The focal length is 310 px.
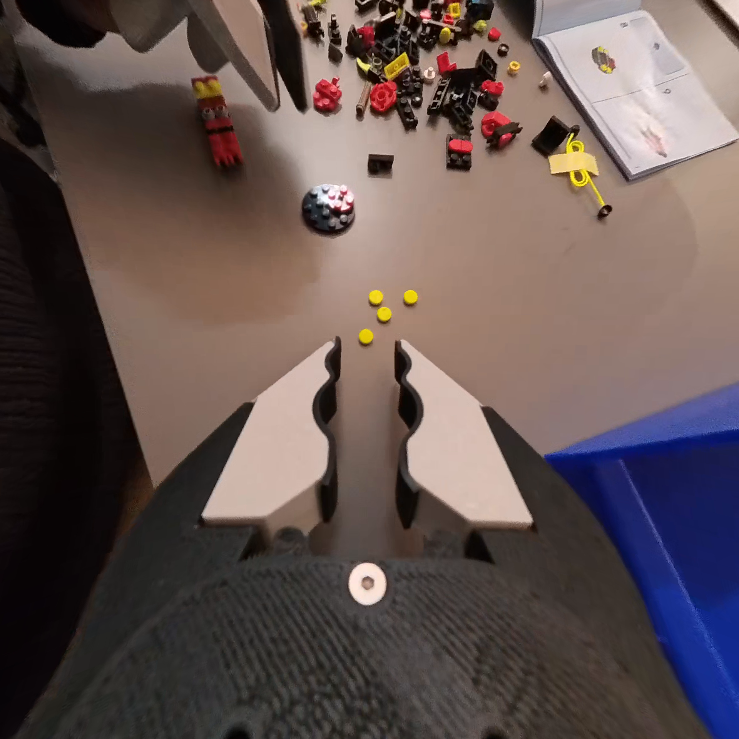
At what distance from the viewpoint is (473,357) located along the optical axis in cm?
17.6

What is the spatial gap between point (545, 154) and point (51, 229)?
308mm

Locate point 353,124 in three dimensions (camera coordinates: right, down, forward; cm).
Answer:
(-1.0, -16.3, 20.7)

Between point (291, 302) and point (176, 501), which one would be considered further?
point (291, 302)

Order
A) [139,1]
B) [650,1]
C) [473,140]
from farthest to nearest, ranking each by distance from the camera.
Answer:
[650,1] → [473,140] → [139,1]

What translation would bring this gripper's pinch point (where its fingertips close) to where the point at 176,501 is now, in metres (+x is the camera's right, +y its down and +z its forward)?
(-0.041, 0.043, -0.087)

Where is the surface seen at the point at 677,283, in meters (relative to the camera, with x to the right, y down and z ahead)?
(0.196, -0.055, 0.198)

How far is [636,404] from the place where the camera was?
0.579ft

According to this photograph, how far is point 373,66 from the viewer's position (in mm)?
212

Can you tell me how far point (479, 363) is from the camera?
6.91 inches

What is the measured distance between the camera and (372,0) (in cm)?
22.7

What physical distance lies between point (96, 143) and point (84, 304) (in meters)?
0.105

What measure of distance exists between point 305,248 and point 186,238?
0.223 feet

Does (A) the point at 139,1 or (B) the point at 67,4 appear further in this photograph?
(B) the point at 67,4

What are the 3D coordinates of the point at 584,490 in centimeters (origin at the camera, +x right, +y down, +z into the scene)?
(8.3, 4.7, 12.1)

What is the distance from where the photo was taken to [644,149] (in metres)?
0.217

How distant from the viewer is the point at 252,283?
176 mm

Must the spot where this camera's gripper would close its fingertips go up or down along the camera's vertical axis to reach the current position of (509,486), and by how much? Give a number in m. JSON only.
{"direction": "down", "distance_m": 0.041}

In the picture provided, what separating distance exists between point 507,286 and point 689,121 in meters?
0.205

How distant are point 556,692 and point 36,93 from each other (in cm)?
34.8

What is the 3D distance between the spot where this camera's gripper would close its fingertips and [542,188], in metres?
0.167

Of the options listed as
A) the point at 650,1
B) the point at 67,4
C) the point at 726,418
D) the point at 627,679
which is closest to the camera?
the point at 627,679

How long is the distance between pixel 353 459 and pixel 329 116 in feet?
0.726

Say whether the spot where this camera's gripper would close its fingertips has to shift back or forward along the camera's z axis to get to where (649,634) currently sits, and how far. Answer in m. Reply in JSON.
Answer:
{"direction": "back", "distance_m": 0.105}

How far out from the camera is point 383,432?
0.163 metres

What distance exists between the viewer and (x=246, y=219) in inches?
7.27

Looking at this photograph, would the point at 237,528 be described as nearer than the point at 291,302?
Yes
